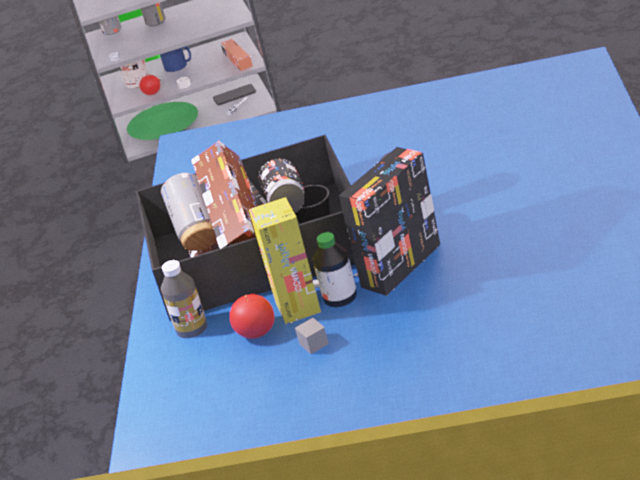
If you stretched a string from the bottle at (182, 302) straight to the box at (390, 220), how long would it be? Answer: about 0.40 m
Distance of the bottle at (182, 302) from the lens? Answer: about 2.28 m
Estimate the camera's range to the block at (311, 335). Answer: about 2.20 m
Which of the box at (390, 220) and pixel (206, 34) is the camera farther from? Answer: pixel (206, 34)
